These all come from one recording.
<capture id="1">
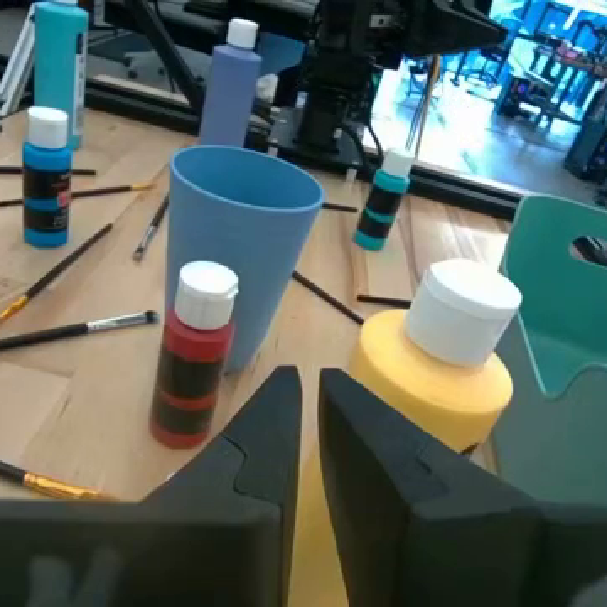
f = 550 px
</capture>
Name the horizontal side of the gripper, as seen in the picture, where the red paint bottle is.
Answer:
left
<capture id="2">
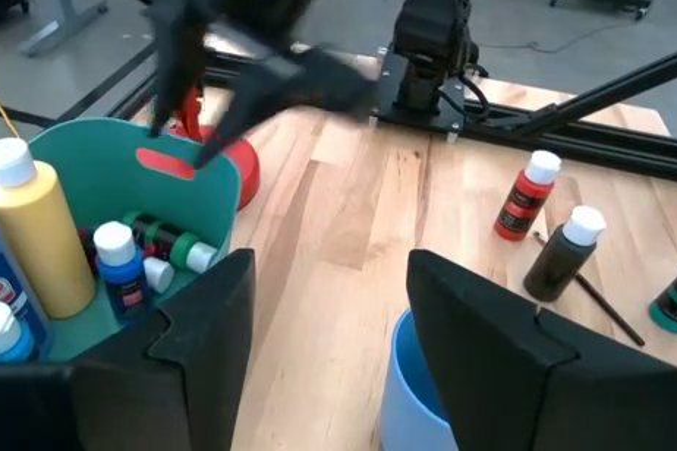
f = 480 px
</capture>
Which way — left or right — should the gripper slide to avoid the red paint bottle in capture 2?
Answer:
left
